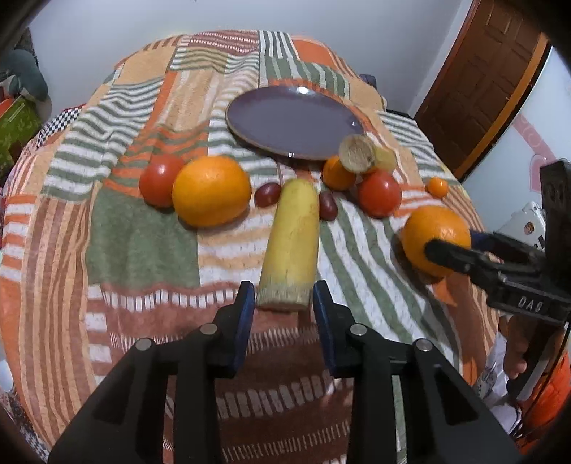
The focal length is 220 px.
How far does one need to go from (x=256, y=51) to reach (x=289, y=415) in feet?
1.99

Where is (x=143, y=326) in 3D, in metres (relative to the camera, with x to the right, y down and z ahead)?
(-0.092, 0.061, 0.113)

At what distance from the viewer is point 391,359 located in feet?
0.20

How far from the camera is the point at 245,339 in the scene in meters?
0.08

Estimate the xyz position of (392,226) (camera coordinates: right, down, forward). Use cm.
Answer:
(10.7, -0.6, 20.5)

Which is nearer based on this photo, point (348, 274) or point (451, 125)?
point (348, 274)

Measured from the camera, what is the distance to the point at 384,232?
19.9cm

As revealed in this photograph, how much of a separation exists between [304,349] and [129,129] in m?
0.33

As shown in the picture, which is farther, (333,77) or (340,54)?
(340,54)

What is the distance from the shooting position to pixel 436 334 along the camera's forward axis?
132 millimetres

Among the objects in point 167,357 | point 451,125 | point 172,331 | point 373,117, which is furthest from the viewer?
point 451,125

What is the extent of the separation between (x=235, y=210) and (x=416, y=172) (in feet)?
0.89

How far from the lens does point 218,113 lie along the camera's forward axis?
0.25 meters

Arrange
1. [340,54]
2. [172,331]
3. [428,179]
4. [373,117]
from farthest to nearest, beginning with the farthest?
[340,54] → [373,117] → [428,179] → [172,331]

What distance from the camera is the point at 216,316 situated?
0.09m

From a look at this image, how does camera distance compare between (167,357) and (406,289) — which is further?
(406,289)

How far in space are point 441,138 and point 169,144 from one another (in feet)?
7.08

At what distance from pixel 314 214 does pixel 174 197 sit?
106 mm

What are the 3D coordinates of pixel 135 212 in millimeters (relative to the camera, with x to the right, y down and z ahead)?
(-134, -18, 166)

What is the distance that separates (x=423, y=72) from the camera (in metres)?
1.33

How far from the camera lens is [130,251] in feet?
0.47

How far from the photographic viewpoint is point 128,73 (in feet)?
0.91

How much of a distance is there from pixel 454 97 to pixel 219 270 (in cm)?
221.3
